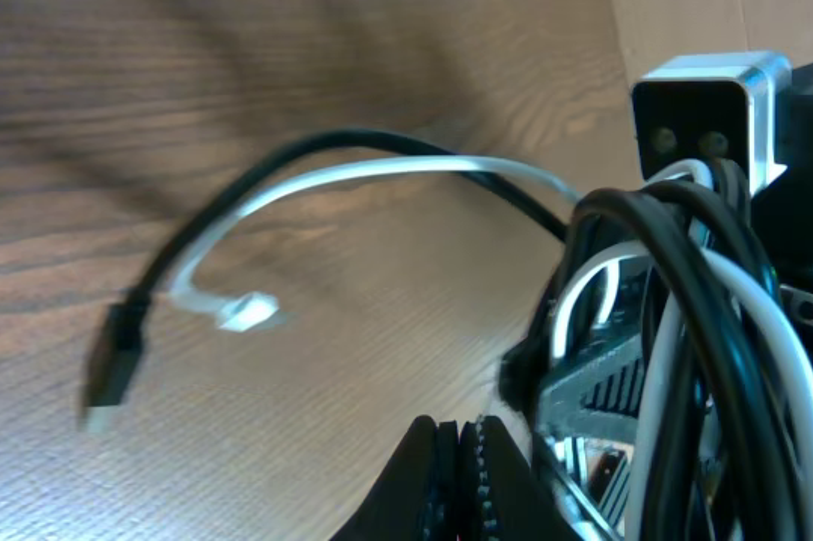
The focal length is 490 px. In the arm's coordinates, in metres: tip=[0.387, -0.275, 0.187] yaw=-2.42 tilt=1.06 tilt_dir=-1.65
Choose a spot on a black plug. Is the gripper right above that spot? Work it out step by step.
Black plug: pixel (112, 359)
Going straight down, the gripper lands at: (110, 397)
Offset right in the picture ≈ -0.002 m
Offset up in the picture ≈ 0.016 m
Picture right, in the arm's axes = (cos(yaw), sin(yaw)) = (cos(-2.42), sin(-2.42)) = (-0.751, -0.661)
Picture up, in the arm's axes = (-sin(yaw), cos(yaw)) = (0.661, -0.751)
Move = offset right × picture right + offset up × picture up = -0.002 × (-0.751, -0.661) + 0.016 × (0.661, -0.751) = (0.012, -0.011) m
Target = tip + move = (0.387, -0.275) + (0.012, -0.011) = (0.399, -0.286) m
Distance to move = √(0.012² + (-0.011)²) = 0.016 m
Lined up (within 0.02 m)? 0.016 < 0.02, so yes
